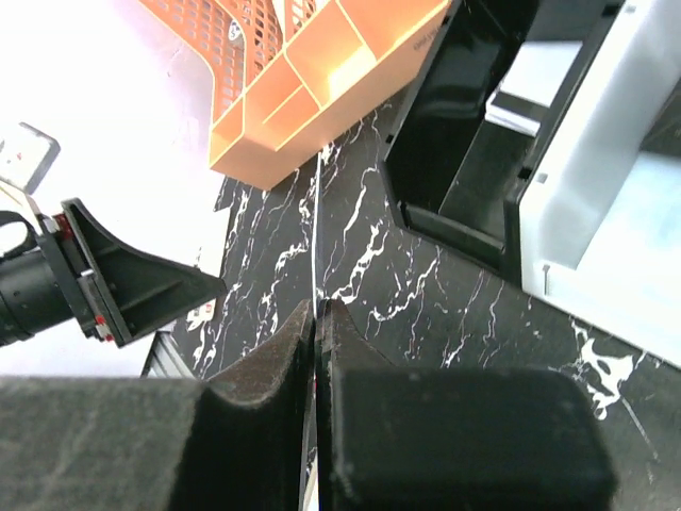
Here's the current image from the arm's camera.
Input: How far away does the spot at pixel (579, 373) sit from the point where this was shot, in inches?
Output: Approx. 9.8 in.
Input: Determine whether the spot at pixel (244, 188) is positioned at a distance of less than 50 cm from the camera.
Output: No.
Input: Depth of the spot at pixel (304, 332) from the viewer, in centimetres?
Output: Approx. 11.2 cm.
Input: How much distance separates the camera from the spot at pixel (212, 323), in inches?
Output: Approx. 23.9 in.
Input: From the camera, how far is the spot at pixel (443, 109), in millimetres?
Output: Approx. 309 mm.
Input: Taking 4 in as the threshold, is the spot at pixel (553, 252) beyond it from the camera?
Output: Yes.
